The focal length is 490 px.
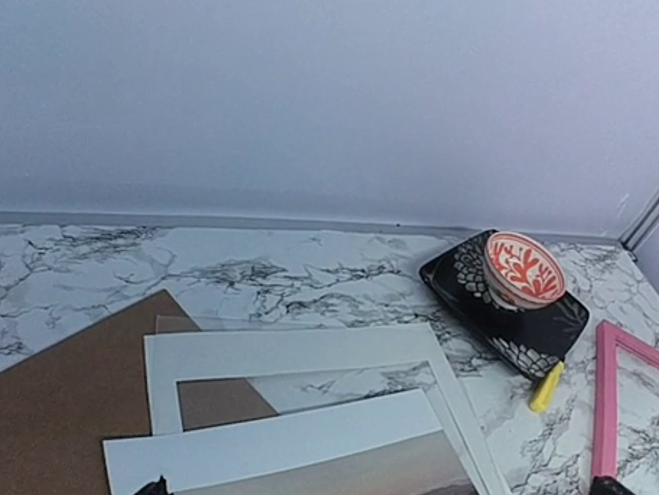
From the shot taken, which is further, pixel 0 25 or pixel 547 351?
pixel 547 351

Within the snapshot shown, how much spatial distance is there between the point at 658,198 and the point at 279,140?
2.426 feet

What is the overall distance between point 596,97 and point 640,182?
26.5cm

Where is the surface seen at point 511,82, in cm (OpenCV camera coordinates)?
(22.0, -20.4, 54.6)

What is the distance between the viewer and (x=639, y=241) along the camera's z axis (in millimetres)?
846

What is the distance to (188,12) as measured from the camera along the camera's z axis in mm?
405

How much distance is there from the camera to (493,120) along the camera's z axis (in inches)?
22.95

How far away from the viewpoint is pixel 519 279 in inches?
22.55

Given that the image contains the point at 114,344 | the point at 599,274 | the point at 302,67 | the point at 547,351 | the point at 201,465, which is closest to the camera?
the point at 201,465

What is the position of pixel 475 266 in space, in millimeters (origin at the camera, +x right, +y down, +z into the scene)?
(188, 24, 609)

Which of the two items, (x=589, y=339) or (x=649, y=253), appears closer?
(x=589, y=339)

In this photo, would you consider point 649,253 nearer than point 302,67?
No

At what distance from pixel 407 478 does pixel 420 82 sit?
411mm

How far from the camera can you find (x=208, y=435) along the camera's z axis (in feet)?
1.203

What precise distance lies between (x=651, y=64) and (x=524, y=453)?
1.860 ft

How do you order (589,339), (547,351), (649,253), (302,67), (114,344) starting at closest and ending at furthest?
(114,344), (302,67), (547,351), (589,339), (649,253)

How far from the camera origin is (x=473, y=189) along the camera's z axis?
26.00 inches

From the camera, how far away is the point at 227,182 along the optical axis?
551mm

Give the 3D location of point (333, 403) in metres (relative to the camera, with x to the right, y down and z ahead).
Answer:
(0.003, 0.141, 0.425)

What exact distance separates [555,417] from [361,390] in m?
0.228

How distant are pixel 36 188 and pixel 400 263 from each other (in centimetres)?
44.1

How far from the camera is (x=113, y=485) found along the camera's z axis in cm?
31.1

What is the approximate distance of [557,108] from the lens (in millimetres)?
590
